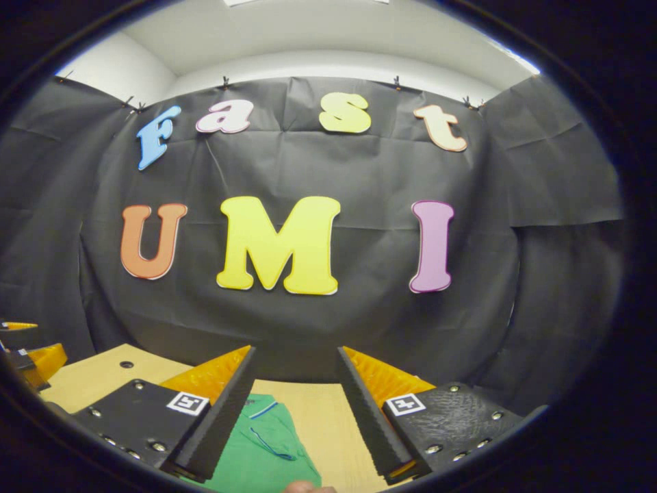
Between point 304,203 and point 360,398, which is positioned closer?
point 360,398

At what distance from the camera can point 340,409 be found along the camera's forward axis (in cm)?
44.3

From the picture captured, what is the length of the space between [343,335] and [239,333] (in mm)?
308

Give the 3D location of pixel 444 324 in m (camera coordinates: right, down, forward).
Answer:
(0.402, 0.290, 0.620)

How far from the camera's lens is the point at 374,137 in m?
0.689

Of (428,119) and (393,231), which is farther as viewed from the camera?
(428,119)

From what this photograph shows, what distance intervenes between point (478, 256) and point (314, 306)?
0.593 metres

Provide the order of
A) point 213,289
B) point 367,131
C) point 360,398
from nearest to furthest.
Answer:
point 360,398
point 213,289
point 367,131

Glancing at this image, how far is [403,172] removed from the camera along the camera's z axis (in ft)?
2.199

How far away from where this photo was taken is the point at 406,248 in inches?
24.31

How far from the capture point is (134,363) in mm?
402

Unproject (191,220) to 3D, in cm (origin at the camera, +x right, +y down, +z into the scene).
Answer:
(-42.8, -9.9, 59.1)

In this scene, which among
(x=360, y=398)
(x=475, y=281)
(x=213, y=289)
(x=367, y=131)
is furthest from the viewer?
(x=367, y=131)

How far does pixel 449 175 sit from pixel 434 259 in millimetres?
352

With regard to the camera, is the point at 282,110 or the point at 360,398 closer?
the point at 360,398

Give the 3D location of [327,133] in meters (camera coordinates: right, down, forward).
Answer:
(0.011, -0.451, 0.681)

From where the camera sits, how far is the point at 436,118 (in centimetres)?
69.3

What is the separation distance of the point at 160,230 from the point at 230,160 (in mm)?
362

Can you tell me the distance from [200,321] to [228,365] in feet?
1.913

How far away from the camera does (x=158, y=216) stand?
1.888 ft

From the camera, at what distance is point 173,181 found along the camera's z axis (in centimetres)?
60.0

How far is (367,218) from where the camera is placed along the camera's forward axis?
0.634 meters

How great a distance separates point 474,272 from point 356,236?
45.6cm
